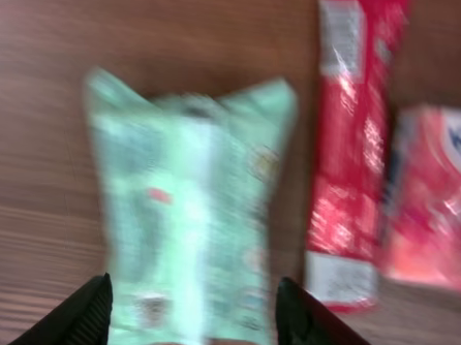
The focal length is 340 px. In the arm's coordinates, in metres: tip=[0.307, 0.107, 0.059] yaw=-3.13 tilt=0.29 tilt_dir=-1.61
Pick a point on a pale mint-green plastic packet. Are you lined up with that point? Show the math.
Pale mint-green plastic packet: pixel (190, 148)
Where the gripper would land: (191, 242)
Gap right in the image ≈ -0.002 m
Gap up in the image ≈ 0.039 m
Image right, in the arm's axes = (cos(yaw), sin(yaw)) = (cos(-3.13), sin(-3.13)) = (-1.000, -0.012)
Image up, in the arm's axes = (-sin(yaw), cos(yaw)) = (0.012, -1.000)
Move = gap right × image right + gap up × image up = -0.002 × (-1.000, -0.012) + 0.039 × (0.012, -1.000) = (0.002, -0.039) m
Goal = tip + move = (0.307, 0.107) + (0.002, -0.039) = (0.309, 0.068) m
Length of the move = √(0.002² + (-0.039)²) = 0.039 m
Lined up (within 0.02 m)? 0.039 ≥ 0.02, so no
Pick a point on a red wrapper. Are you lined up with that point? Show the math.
Red wrapper: pixel (363, 9)
Where the gripper would land: (191, 242)
Gap right in the image ≈ 0.072 m
Gap up in the image ≈ 0.097 m
Image right, in the arm's axes = (cos(yaw), sin(yaw)) = (cos(-3.13), sin(-3.13)) = (-1.000, -0.012)
Image up, in the arm's axes = (-sin(yaw), cos(yaw)) = (0.012, -1.000)
Move = gap right × image right + gap up × image up = 0.072 × (-1.000, -0.012) + 0.097 × (0.012, -1.000) = (-0.071, -0.098) m
Goal = tip + move = (0.307, 0.107) + (-0.071, -0.098) = (0.236, 0.009) m
Length of the move = √((-0.071)² + (-0.098)²) = 0.121 m
Lined up (within 0.02 m)? 0.121 ≥ 0.02, so no
